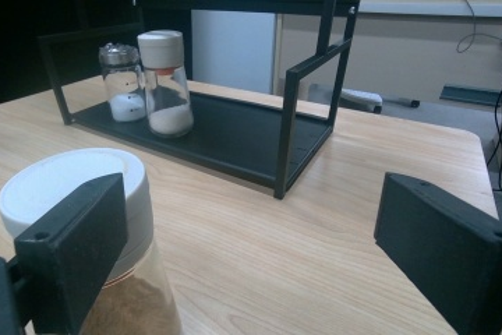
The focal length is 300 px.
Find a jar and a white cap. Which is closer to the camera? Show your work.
Jar: at (169, 112), depth ≈ 45.8 cm
White cap: at (159, 42), depth ≈ 40.1 cm
Comparison: 40.1 < 45.8
Closer to the camera: white cap
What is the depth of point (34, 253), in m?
0.060
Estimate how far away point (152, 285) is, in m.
0.162
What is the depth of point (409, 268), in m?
0.087
